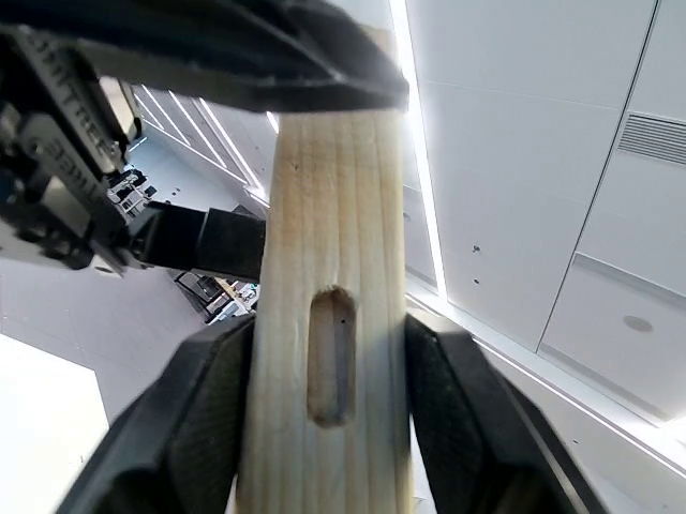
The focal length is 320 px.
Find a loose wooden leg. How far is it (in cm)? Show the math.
Location: (337, 322)
Endpoints: (258, 312), (402, 312)
Size in the image = 402 - 258 = 144 px
Real size ≈ 3.7 cm
Distance from the camera = focal length × real size / size in the image = 320 × 3.7 / 144 = 8.2 cm
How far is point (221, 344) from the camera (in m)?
0.069
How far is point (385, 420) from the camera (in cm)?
7.7
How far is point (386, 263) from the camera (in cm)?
8.8
